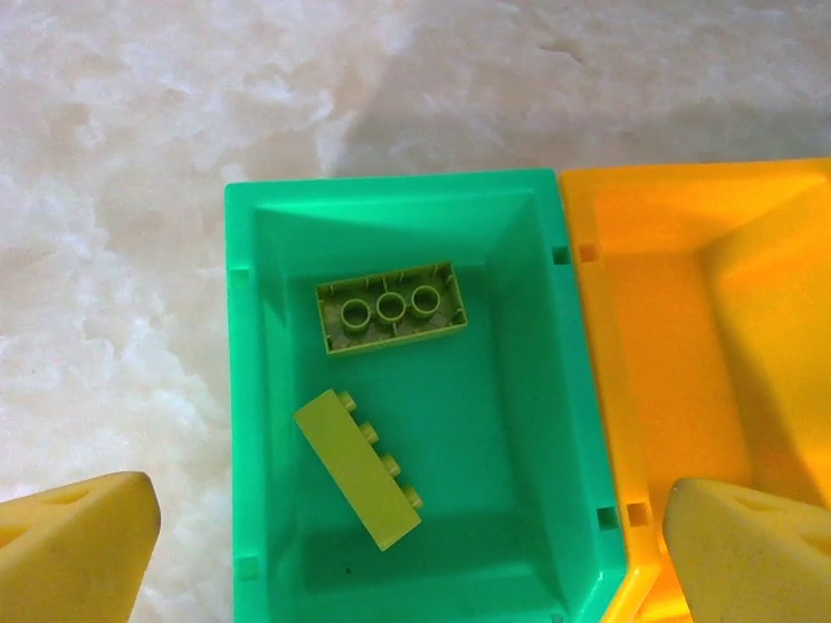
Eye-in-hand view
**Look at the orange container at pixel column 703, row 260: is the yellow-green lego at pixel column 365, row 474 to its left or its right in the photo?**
Left.

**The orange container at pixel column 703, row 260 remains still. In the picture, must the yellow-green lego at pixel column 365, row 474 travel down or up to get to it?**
Up.

